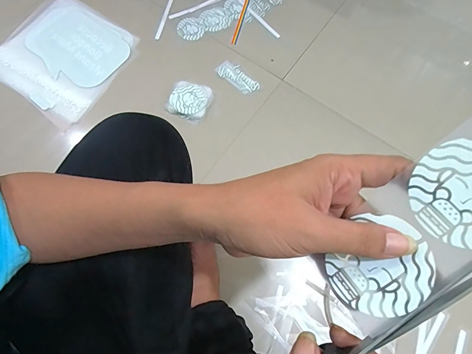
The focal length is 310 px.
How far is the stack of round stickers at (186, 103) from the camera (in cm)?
67.8
